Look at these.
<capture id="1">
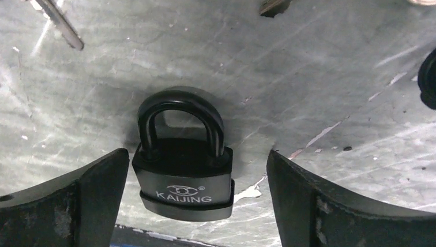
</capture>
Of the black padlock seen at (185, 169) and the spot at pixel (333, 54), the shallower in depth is the spot at pixel (333, 54).
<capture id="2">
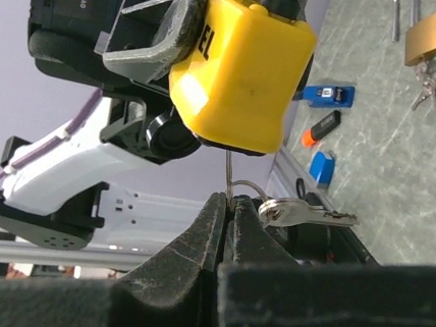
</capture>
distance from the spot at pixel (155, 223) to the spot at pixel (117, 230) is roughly 4.6 cm
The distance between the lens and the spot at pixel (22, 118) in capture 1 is 13.2 cm.
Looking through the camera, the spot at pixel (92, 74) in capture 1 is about 10.9 cm away.
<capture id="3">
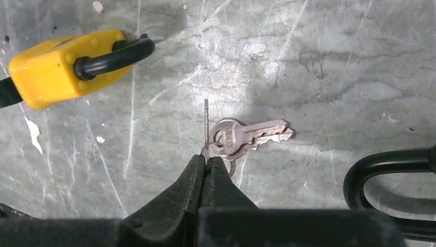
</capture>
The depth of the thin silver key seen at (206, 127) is 17.9 cm.
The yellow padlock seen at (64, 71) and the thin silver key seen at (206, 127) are 7.4 cm apart.
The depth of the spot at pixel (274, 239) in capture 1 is 26.5 cm.
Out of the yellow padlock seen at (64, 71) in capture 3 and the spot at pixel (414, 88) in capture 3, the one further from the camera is the yellow padlock seen at (64, 71) in capture 3.
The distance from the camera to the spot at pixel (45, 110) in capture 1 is 12.7 cm.
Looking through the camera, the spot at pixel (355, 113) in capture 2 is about 64.5 cm away.
